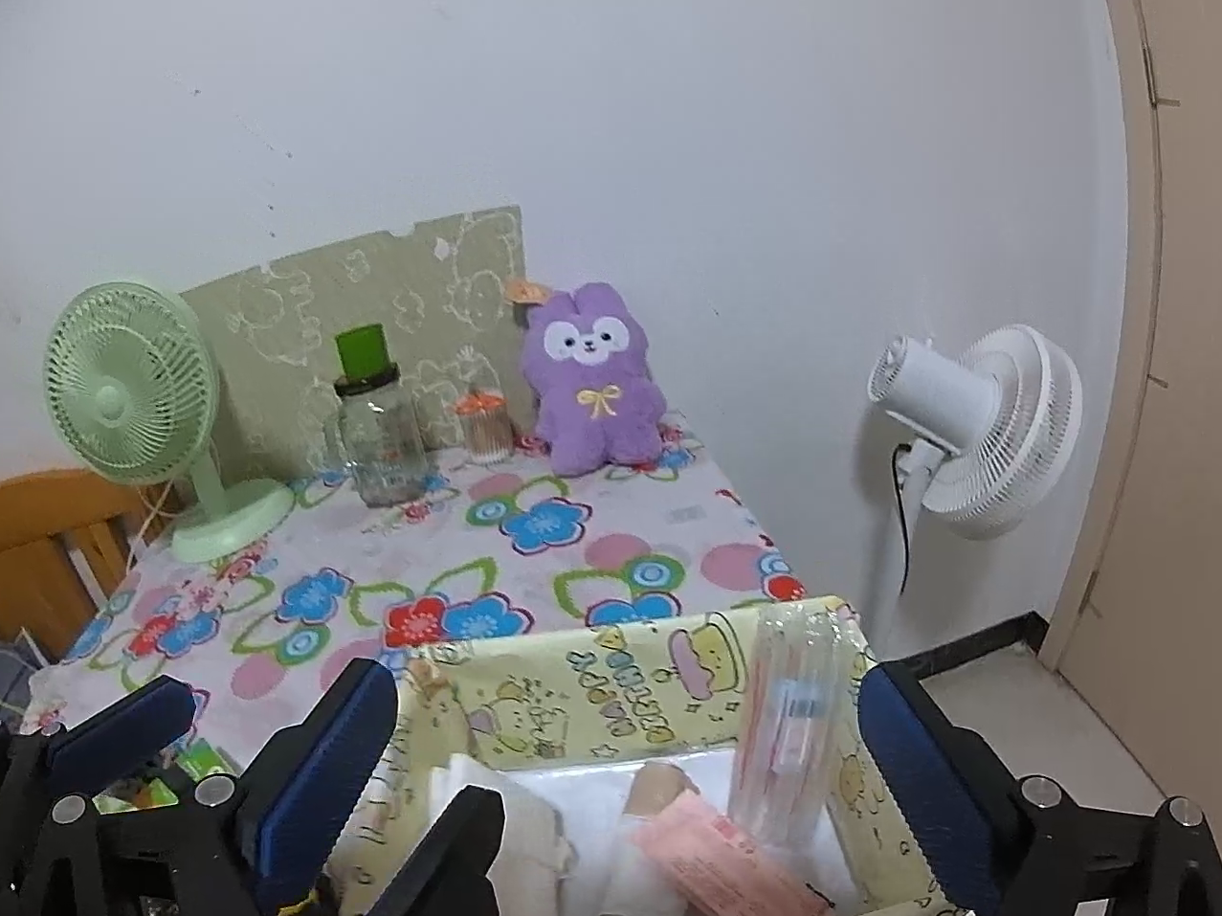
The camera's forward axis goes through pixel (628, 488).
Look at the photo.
- Give the 3D coordinates of the white floor fan relative to the camera origin, in inches, with the axis convention x right, y down, z forward.
= 17.5, -4.0, 23.9
- Write the position of the purple plush bunny relative to the camera as x, y, z, in inches, using the axes x right, y down, z forward.
= -1.7, -6.3, 23.8
